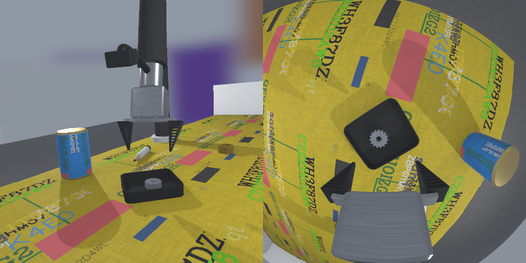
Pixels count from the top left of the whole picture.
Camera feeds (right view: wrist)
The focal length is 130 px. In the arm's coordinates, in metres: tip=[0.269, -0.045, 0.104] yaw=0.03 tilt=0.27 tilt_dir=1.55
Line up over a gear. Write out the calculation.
Gear: pixel (377, 141)
Going straight down, the gripper lands at: (385, 147)
Offset right in the picture ≈ -0.014 m
Offset up in the picture ≈ 0.015 m
Picture right, in the arm's axes = (cos(yaw), sin(yaw)) = (cos(0.03), sin(0.03)) = (1.000, 0.030)
Picture up, in the arm's axes = (-sin(yaw), cos(yaw)) = (-0.030, 1.000)
Move = offset right × picture right + offset up × picture up = -0.014 × (1.000, 0.030) + 0.015 × (-0.030, 1.000) = (-0.014, 0.015) m
New position = tip + move = (0.269, -0.045) + (-0.014, 0.015) = (0.255, -0.030) m
Distance to move = √((-0.014)² + 0.015²) = 0.021 m
Lined up before the move (within 0.02 m)? 0.021 ≥ 0.02, so no
